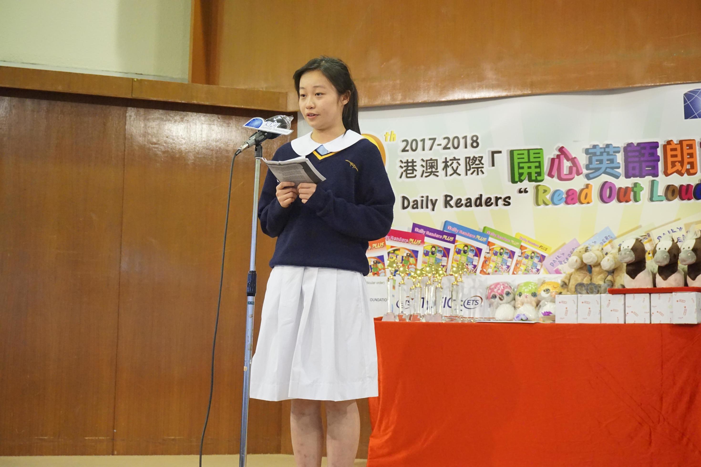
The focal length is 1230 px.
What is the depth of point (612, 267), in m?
4.856
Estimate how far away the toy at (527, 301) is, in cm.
508.4
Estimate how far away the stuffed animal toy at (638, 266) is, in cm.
487.2
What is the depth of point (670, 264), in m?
4.760
